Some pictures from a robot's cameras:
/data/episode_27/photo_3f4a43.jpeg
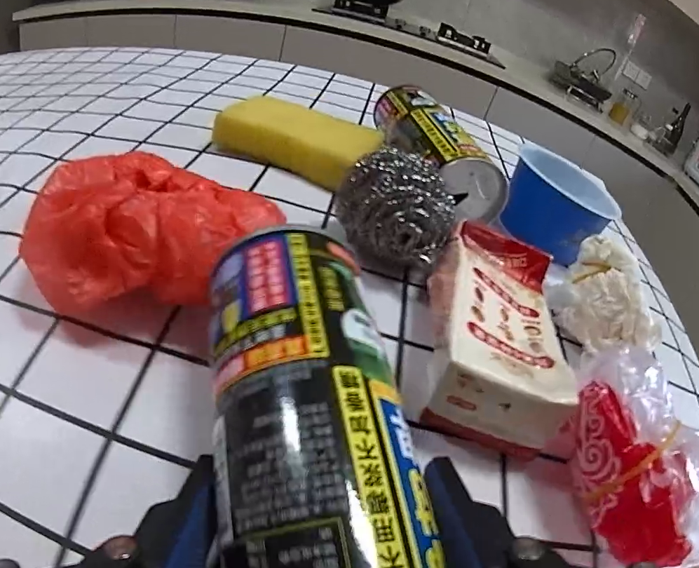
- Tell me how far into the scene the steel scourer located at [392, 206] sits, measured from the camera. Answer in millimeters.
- Roughly 185mm
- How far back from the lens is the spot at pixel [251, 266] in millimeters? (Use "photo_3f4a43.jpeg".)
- Roughly 120mm
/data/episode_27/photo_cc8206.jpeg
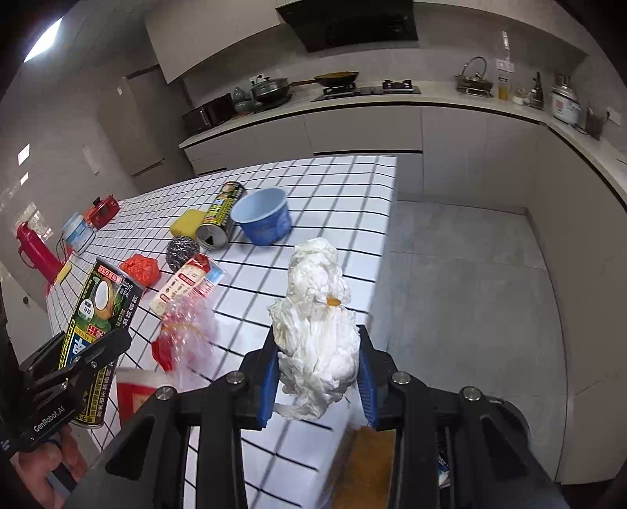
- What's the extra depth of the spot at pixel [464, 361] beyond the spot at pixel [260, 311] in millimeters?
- Roughly 635mm
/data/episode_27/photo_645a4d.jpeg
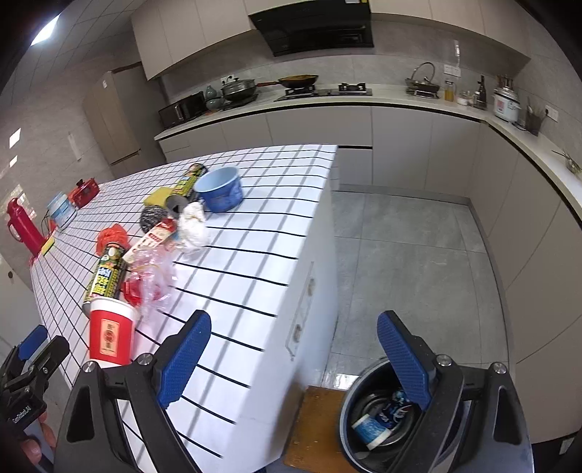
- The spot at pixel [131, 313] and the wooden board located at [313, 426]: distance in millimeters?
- Roughly 516mm
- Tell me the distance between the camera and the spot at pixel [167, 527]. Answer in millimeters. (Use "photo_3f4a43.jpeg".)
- Roughly 74mm
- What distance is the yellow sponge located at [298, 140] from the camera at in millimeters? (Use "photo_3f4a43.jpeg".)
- Roughly 250mm
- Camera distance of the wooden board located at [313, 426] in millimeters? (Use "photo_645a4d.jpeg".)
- Roughly 448mm
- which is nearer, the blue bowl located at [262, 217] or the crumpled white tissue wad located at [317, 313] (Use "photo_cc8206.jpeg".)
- The crumpled white tissue wad
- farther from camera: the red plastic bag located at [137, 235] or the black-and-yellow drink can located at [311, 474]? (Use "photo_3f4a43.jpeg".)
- The red plastic bag
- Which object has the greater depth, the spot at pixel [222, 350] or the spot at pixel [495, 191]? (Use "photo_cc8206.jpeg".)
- The spot at pixel [495, 191]
